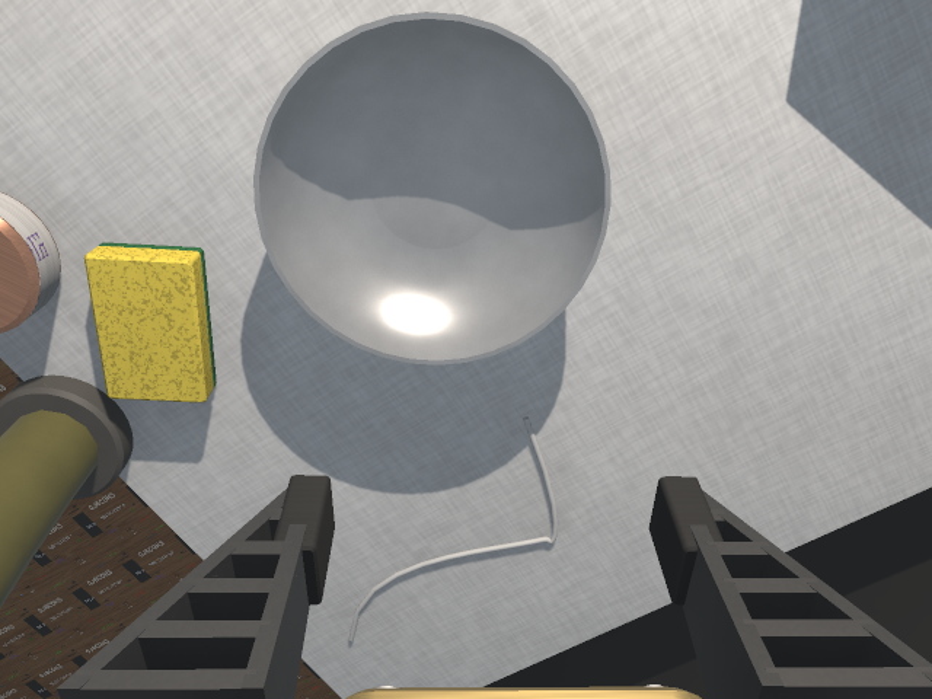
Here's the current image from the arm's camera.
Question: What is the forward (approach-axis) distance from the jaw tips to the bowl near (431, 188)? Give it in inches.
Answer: 12.8 in

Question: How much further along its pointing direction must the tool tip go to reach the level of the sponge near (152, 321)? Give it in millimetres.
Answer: 298 mm

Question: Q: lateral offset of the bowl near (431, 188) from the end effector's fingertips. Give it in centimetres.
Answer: 2.0 cm to the left

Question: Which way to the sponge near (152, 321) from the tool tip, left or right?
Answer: left

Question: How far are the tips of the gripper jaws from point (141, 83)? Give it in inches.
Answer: 15.0 in

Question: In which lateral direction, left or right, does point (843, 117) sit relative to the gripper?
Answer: right

